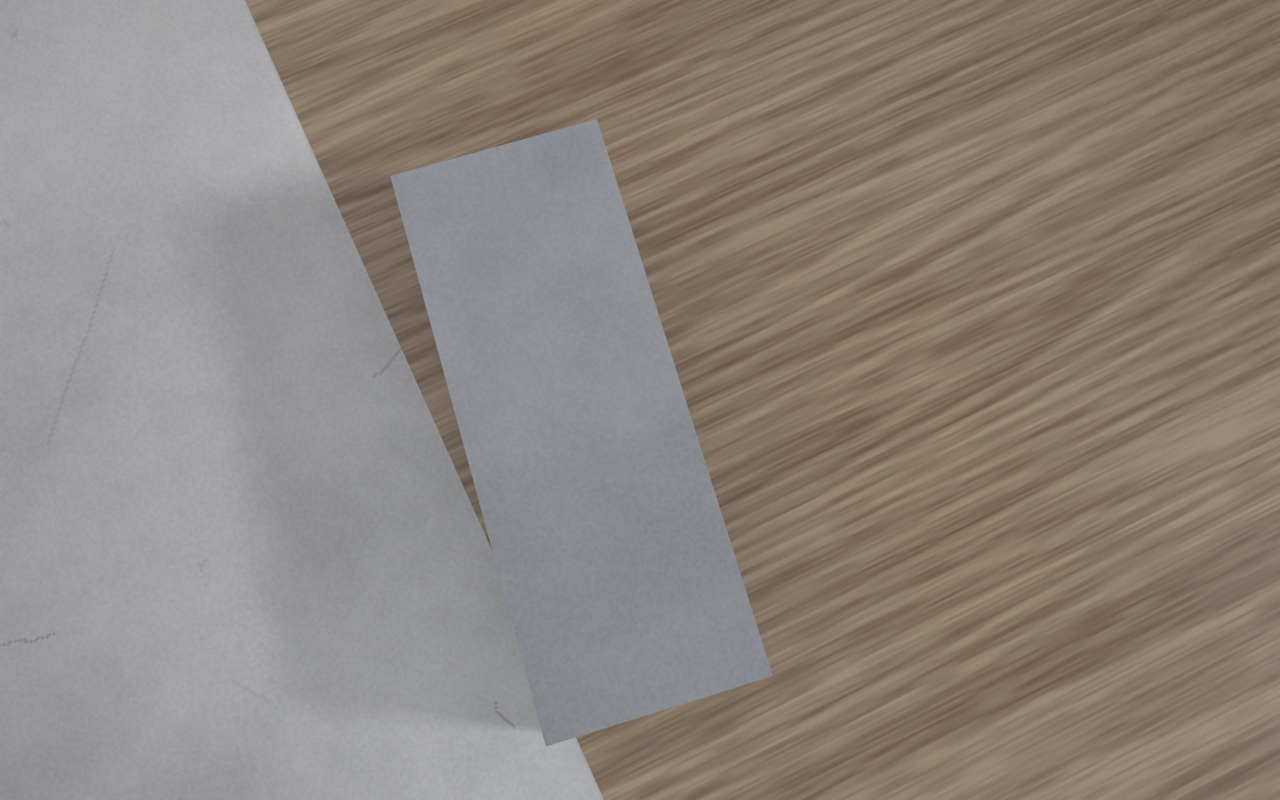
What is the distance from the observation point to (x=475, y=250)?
0.207 meters

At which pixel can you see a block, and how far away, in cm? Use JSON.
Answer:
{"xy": [577, 434], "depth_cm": 20.0}

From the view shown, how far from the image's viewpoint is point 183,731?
8.87 inches

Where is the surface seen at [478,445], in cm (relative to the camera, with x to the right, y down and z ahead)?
(-2.7, 0.8, 20.0)

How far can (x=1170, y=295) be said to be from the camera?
0.245 metres

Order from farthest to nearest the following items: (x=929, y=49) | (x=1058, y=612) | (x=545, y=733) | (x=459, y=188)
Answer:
(x=929, y=49)
(x=1058, y=612)
(x=459, y=188)
(x=545, y=733)

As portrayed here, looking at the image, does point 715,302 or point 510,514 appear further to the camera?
point 715,302

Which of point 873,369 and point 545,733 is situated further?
point 873,369

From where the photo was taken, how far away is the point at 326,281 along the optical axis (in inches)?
9.64

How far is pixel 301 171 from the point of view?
0.820ft

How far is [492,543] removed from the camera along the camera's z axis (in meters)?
0.196

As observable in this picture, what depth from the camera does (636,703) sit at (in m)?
0.191

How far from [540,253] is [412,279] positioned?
4.8 centimetres

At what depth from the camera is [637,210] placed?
24.8 cm

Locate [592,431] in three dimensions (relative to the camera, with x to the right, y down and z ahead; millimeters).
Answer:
(-8, 5, 200)

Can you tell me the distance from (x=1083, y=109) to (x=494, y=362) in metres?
0.143

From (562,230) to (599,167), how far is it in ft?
0.045

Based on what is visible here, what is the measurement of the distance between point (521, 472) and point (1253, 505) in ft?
0.486
